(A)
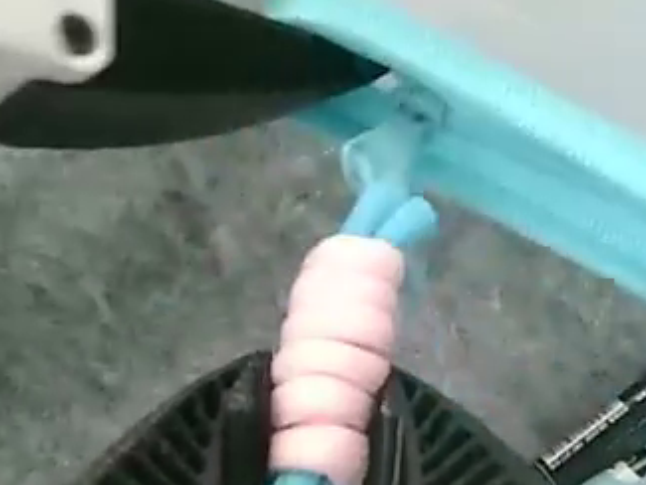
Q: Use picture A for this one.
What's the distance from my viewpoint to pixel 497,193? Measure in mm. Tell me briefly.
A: 182 millimeters from the camera.
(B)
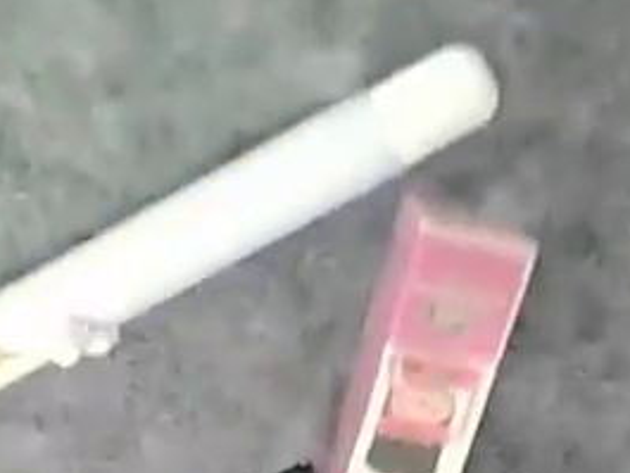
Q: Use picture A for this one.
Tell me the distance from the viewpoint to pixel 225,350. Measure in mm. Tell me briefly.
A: That's 250 millimeters.
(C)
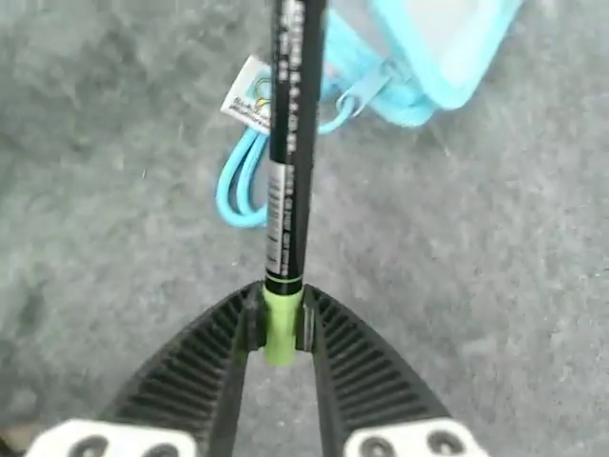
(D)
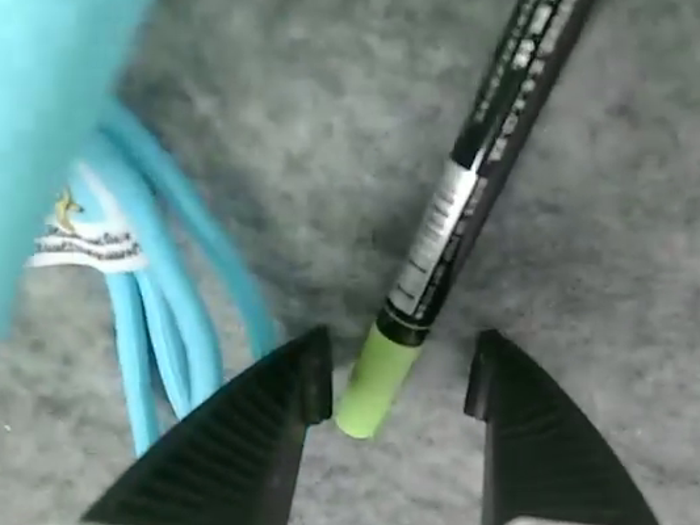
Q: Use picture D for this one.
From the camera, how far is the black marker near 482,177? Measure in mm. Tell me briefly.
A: It's 94 millimeters away.
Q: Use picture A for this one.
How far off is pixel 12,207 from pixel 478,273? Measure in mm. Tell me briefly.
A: Somewhere around 131 millimeters.
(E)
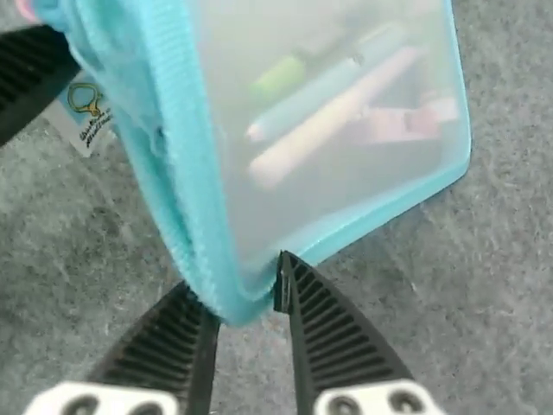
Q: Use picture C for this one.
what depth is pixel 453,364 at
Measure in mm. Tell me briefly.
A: 243 millimeters, roughly.
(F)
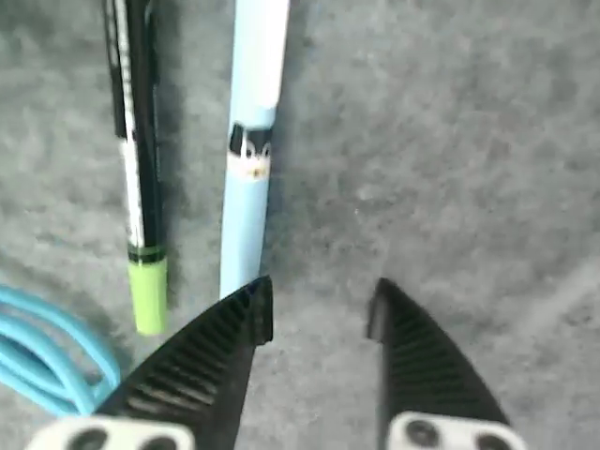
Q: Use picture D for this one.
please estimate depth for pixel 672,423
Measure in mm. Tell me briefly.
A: 124 millimeters or so.
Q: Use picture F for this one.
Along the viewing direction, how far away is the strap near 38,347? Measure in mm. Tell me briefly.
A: It's roughly 130 millimeters from the lens.
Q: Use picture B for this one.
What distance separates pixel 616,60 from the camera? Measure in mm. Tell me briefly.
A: Around 145 millimeters.
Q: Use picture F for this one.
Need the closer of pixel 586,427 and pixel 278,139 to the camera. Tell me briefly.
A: Going with pixel 278,139.
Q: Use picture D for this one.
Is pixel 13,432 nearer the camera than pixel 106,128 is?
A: Nope.
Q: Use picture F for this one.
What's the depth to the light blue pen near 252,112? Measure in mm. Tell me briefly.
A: The light blue pen near 252,112 sits about 100 millimeters away.
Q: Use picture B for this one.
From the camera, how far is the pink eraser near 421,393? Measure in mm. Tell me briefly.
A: I'd say 150 millimeters.
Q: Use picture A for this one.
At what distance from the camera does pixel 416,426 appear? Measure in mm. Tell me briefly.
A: Around 119 millimeters.
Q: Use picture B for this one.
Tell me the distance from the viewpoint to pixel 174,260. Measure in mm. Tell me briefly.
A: The camera is 152 millimeters from pixel 174,260.
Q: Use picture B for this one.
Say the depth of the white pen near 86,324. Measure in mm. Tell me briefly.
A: 153 millimeters or so.
